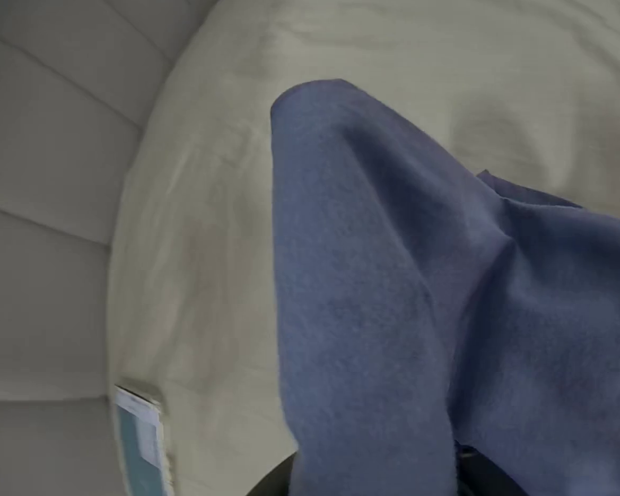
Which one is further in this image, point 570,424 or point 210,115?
point 210,115

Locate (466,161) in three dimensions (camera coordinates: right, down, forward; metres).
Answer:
(0.080, -0.049, 0.142)

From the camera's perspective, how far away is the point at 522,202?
0.389 ft

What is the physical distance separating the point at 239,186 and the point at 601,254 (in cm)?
22.3

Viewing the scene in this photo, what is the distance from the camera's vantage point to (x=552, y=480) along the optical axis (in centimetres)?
6.8

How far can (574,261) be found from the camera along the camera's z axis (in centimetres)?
9.7

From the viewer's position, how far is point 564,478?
6.6 centimetres

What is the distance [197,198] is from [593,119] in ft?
0.93

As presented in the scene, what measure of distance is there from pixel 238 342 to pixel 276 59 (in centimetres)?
24.9

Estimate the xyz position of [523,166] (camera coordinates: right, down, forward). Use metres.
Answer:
(0.106, -0.048, 0.126)

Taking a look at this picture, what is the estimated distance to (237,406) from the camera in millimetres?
167

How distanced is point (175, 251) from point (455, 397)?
0.23 m

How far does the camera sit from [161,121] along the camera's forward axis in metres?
0.34

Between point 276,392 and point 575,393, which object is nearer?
point 575,393

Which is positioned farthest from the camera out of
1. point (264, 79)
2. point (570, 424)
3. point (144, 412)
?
point (264, 79)

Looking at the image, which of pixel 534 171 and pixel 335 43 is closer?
pixel 534 171

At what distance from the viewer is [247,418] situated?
0.16 m

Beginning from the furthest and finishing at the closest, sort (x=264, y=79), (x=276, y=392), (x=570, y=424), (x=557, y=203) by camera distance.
(x=264, y=79) → (x=276, y=392) → (x=557, y=203) → (x=570, y=424)

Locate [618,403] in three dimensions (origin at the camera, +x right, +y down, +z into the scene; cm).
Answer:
(12.4, 5.9, 6.4)

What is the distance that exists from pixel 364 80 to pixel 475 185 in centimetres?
12.4

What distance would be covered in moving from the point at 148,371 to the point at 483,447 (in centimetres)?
24.9

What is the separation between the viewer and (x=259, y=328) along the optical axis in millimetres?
174

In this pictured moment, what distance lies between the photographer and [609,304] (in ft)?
0.27
